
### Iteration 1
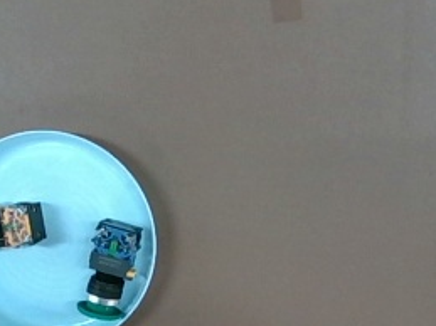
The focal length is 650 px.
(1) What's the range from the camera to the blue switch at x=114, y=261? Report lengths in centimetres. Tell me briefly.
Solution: The depth is 52.5 centimetres.

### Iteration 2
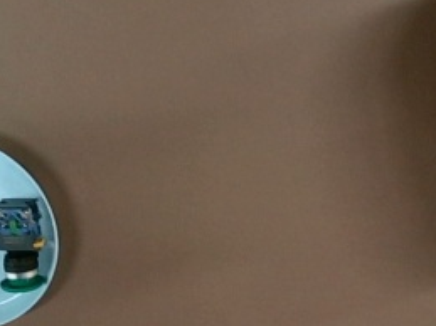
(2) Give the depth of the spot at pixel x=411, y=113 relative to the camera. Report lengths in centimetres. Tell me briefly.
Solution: Roughly 54.8 centimetres from the viewpoint.
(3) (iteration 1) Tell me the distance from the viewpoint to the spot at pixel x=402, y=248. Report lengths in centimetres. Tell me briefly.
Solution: 52.7 centimetres.
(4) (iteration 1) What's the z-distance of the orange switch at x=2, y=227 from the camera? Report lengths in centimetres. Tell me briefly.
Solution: Somewhere near 52.8 centimetres.
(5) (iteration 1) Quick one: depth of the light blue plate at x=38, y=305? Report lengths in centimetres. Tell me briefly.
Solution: About 56.0 centimetres.
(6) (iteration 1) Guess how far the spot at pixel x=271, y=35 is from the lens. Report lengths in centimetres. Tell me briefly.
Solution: Looks like 52.7 centimetres.
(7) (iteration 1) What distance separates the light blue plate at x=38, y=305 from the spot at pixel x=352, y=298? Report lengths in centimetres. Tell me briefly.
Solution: ~26.9 centimetres
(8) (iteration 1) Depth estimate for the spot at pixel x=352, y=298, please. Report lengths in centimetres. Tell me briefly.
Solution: Its depth is about 53.4 centimetres.
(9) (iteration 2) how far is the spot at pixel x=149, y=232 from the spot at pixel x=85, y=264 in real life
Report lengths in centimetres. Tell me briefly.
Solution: My estimate is 6.7 centimetres.
